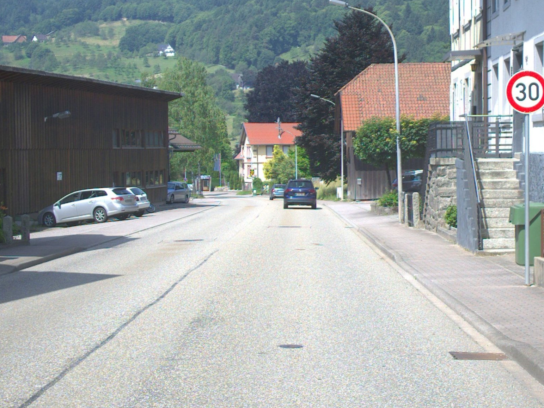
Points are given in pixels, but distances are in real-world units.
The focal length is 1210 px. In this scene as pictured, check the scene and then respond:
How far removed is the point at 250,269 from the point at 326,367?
10760 mm

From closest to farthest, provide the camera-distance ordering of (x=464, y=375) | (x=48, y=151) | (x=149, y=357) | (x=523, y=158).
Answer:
(x=464, y=375) → (x=149, y=357) → (x=523, y=158) → (x=48, y=151)

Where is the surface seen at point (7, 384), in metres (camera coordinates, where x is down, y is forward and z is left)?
(1.34, 9.05, 1.97)

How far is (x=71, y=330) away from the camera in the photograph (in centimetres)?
1239

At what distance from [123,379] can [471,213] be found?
680 inches

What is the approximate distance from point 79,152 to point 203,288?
148 ft

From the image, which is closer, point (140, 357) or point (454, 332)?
point (140, 357)

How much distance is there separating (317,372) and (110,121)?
56.5 metres

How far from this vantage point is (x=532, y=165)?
2507cm

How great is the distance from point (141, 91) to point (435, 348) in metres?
59.1

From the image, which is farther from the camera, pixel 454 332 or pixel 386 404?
pixel 454 332

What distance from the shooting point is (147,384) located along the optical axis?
29.5 feet

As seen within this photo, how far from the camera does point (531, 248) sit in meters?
20.6

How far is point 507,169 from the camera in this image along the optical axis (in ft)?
83.0

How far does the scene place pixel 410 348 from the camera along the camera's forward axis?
36.8ft

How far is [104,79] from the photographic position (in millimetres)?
61379

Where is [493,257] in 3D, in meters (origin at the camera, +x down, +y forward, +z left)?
(0.99, 22.67, -4.16)

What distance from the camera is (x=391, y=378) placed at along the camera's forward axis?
9496 mm

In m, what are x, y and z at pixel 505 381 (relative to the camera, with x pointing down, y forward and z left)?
(1.39, 9.48, -1.84)

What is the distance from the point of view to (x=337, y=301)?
15.5m

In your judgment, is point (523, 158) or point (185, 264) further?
point (523, 158)

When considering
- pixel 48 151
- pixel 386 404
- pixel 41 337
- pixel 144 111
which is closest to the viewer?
pixel 386 404

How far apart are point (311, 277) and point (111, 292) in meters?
3.81
